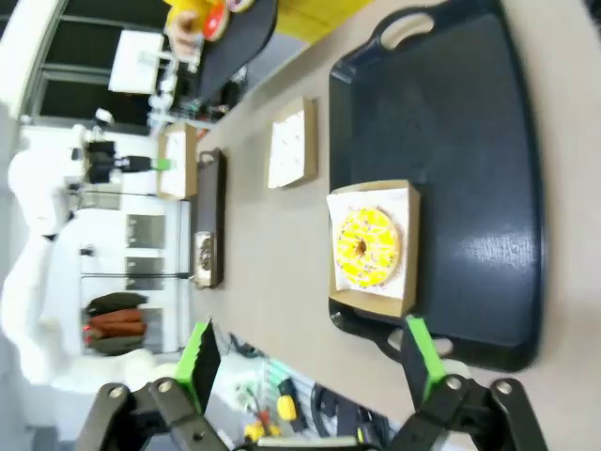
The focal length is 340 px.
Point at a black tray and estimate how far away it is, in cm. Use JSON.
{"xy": [430, 112], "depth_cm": 35.4}
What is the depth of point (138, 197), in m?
3.875
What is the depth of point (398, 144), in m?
0.394
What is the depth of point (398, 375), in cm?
38.4
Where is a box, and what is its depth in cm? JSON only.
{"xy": [178, 182], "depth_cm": 61.0}
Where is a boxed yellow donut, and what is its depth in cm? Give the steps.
Pixel: (374, 215)
Endpoints: (373, 182), (373, 312)
Apparent size = 312 - 182 = 130 px
True size ≈ 14.9 cm
Depth = focal length * true size / apparent size = 340 * 14.9 / 130 = 39.0 cm
